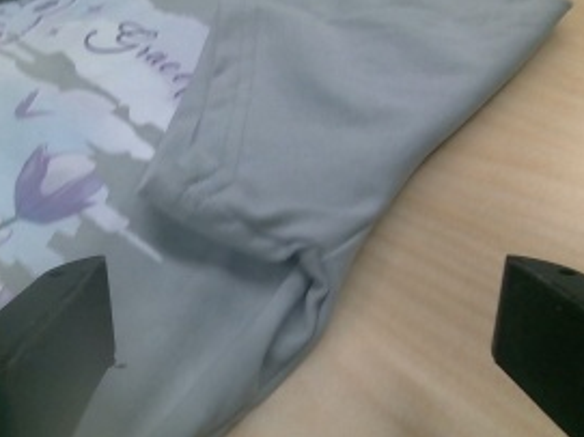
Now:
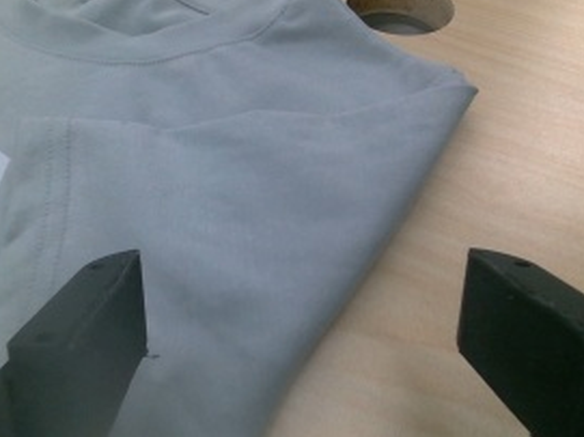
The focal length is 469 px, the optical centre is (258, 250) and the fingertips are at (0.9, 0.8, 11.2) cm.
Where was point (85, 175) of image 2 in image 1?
[268, 39]
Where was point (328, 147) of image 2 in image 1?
[449, 34]
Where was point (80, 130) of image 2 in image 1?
[264, 8]
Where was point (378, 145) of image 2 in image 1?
[487, 34]
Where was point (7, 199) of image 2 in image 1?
[212, 50]
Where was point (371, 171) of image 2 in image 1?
[480, 50]
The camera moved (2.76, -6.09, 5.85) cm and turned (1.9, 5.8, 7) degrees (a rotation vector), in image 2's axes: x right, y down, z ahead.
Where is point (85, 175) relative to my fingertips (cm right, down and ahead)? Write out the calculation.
Same point in image 1: (268, 39)
Lens distortion: small
With the camera's turn undone = (268, 39) rotated by (-1.9, -5.8, -7) degrees = (196, 60)
Shift in y = 60 - 175 = -115 px
Pixels from centre = 60 - 250 = -190 px
Depth = (focal length * move down - pixels from centre * move ahead) / shift = (469 * (-6.09) - (-190) * 5.85) / (-115) = (-2856.21 - (-1111.5)) / (-115) = -1744.71 / (-115) = 15.2 cm
Right of the camera = (x - centre x) * depth / focal length = (85 - 258) * 15.2 / 469 = -5.6 cm
Down from the camera = (y - centre y) * depth / focal length = (175 - 250) * 15.2 / 469 = -2.4 cm
From the fingertips = (right, down, depth) - fingertips = (-5.6, -2.4, 15.2) - (0.9, 0.8, 11.2) = (-6.5, -3.2, 4.0) cm
Between the fingers? no
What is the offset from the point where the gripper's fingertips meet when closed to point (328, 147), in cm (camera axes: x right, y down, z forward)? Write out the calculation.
Same point in image 1: (449, 34)
Lens distortion: small
With the camera's turn undone = (449, 34) rotated by (-1.9, -5.8, -7) degrees = (368, 41)
Shift in y = 41 - 147 = -106 px
Pixels from centre = 41 - 250 = -209 px
Depth = (focal length * move down - pixels from centre * move ahead) / shift = (469 * (-6.09) - (-209) * 5.85) / (-106) = (-2856.21 - (-1222.65)) / (-106) = -1633.56 / (-106) = 15.4 cm
Right of the camera = (x - centre x) * depth / focal length = (328 - 258) * 15.4 / 469 = 2.3 cm
Down from the camera = (y - centre y) * depth / focal length = (147 - 250) * 15.4 / 469 = -3.4 cm
From the fingertips = (right, down, depth) - fingertips = (2.3, -3.4, 15.4) - (0.9, 0.8, 11.2) = (1.4, -4.2, 4.2) cm
Between the fingers? no
